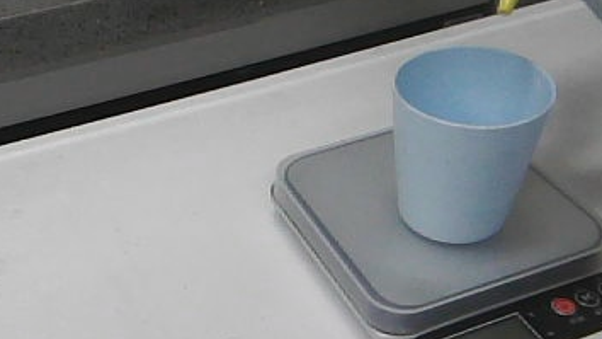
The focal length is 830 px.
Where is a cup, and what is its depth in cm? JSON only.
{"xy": [471, 104], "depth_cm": 44.8}
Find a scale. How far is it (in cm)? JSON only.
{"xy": [529, 321], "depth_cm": 42.4}
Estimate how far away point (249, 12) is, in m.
0.620
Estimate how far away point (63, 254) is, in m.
0.516
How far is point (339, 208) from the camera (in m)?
0.476
